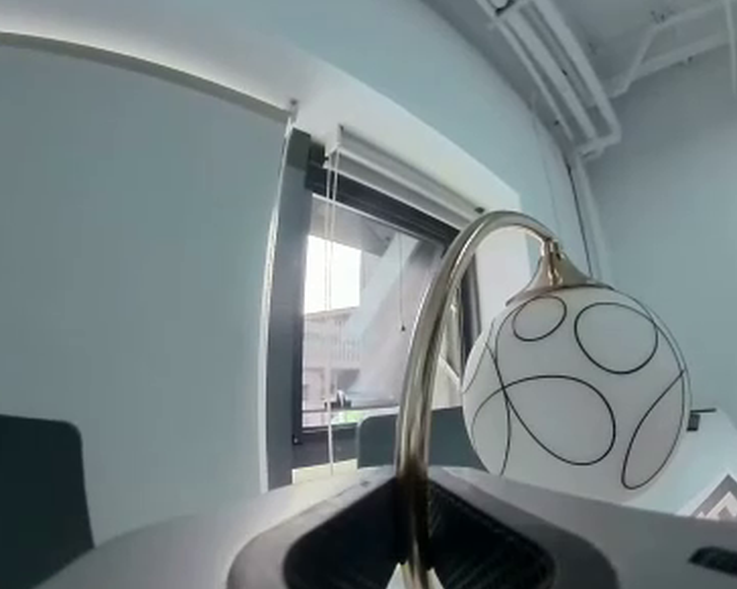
Prompt: Please identify which of the surface at x=453, y=518 and the shade near x=579, y=393 is nearest the camera.
Response: The surface at x=453, y=518.

Prompt: Compare the depth of the surface at x=240, y=393 and the surface at x=417, y=210; which is closer to the camera?
Response: The surface at x=240, y=393.

Prompt: Does the surface at x=277, y=86 sit beyond the 400 mm mark from the camera?
Response: Yes.

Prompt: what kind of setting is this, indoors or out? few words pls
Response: indoor room with a window

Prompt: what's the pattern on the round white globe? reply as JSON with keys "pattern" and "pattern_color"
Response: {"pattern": "looping curved lines", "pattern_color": "black"}

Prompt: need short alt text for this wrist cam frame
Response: Curved metal lamp near a window

